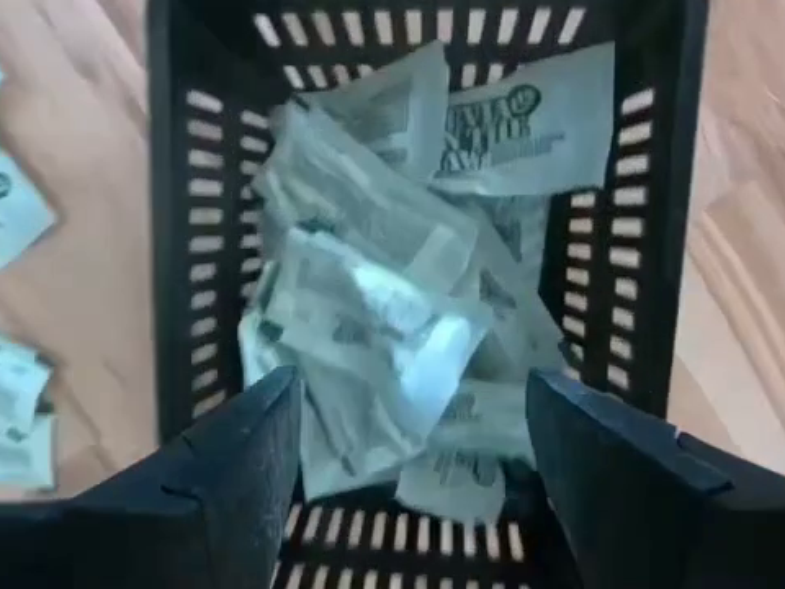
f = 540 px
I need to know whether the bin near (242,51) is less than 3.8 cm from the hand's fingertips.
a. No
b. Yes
a. No
